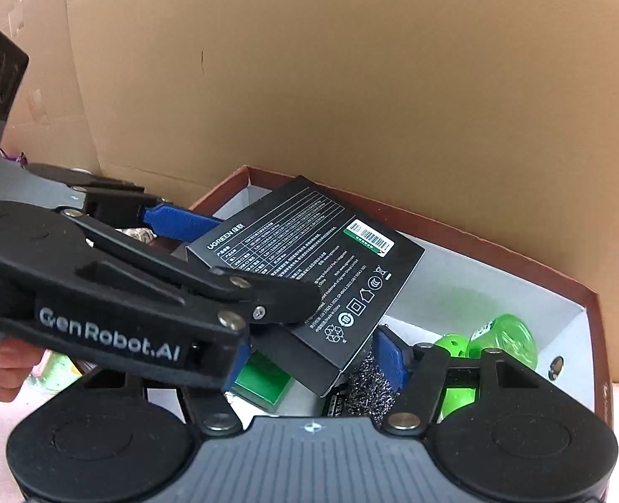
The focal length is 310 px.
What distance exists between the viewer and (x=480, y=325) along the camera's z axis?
0.672ft

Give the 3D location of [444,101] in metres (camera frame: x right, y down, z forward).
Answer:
(0.071, -0.079, 0.141)

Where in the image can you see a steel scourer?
[371,386]

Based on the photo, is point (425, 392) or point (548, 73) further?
point (548, 73)

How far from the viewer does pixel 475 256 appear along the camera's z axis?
18.0cm

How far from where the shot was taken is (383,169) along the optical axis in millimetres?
184

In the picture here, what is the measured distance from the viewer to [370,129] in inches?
6.69

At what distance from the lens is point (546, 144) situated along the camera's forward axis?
0.417ft

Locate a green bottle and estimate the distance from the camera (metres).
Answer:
[505, 336], 0.150 metres

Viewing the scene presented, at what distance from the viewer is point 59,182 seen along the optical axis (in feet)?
0.352

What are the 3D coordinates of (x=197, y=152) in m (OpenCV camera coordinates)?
(-0.090, -0.081, 0.233)

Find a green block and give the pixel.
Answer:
(263,382)

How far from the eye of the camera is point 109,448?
41mm

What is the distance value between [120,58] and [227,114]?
0.416 ft

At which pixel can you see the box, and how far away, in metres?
(304, 269), 0.145 metres

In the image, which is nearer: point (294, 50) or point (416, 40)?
point (416, 40)

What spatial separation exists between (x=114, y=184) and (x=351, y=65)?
14.4cm

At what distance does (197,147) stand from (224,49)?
86 mm

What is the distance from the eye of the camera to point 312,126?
0.183 meters

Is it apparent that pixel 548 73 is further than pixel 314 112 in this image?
No

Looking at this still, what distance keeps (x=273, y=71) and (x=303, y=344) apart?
0.506 ft
